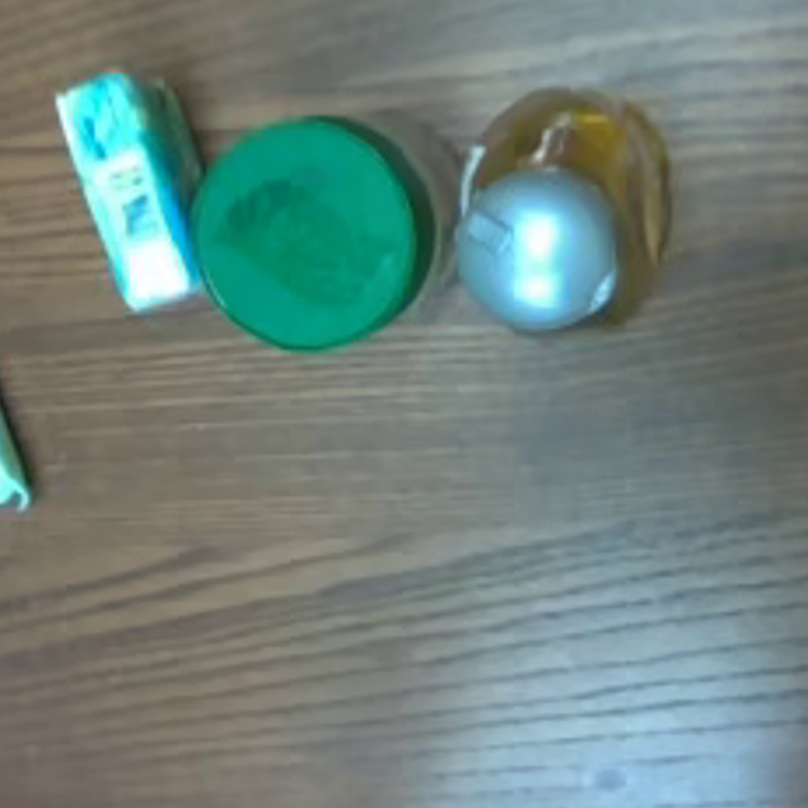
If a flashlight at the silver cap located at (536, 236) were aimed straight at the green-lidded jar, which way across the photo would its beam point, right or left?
Left
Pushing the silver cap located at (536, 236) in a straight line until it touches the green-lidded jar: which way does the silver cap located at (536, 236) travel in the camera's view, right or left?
Left
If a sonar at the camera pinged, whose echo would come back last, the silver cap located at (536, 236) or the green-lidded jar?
The green-lidded jar
